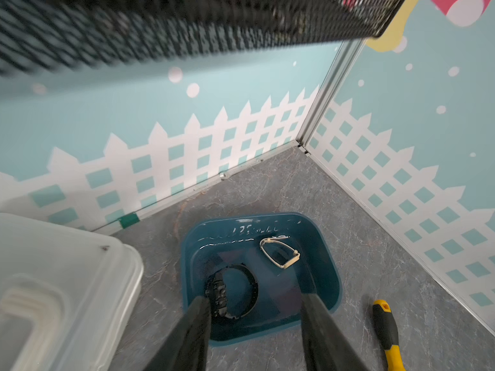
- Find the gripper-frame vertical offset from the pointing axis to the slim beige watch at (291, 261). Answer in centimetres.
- down by 19.3 centimetres
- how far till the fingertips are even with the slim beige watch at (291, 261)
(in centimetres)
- 22.2 centimetres
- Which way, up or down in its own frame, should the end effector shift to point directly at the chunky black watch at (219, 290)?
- down
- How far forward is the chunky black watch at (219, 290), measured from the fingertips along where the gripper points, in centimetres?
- 15.9 centimetres
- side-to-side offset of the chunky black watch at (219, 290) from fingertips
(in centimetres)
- left by 4.8 centimetres
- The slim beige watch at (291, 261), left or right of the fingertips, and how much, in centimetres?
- right by 6.9 centimetres
